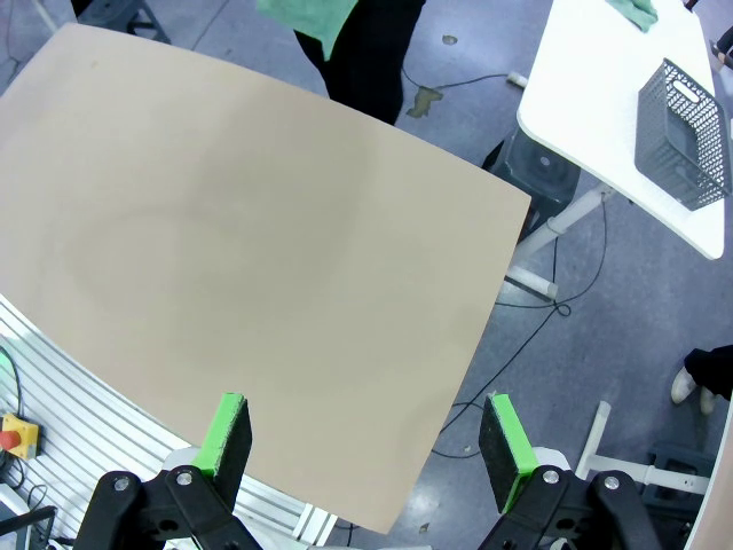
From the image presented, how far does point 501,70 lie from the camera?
185.3cm

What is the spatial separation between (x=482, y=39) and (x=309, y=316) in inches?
79.02

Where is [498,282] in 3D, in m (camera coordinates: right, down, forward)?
(0.207, -0.001, 0.633)

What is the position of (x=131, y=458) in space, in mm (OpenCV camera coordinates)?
(-441, 328, 636)

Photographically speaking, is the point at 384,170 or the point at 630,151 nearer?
the point at 384,170

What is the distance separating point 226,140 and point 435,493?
4.498ft

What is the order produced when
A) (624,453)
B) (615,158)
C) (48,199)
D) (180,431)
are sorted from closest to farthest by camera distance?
(180,431) → (48,199) → (615,158) → (624,453)

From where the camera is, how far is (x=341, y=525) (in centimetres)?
132.4

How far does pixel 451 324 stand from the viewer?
0.610 meters

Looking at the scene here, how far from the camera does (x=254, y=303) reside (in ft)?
1.938

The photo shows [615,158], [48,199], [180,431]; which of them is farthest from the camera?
[615,158]

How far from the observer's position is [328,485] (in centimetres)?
53.9

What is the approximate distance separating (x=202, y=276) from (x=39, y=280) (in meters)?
0.326

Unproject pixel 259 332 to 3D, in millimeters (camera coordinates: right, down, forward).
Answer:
(-156, 72, 581)

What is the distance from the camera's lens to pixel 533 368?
1.516 meters

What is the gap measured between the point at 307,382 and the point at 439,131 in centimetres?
146.1

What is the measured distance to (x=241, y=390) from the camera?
22.02 inches

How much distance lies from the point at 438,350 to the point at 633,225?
167.9 cm

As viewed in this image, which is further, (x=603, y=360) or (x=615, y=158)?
(x=603, y=360)

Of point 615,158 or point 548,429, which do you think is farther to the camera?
point 548,429

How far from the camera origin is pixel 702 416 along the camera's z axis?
5.035 ft

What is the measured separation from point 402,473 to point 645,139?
0.804 metres

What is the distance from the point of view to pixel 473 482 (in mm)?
1402
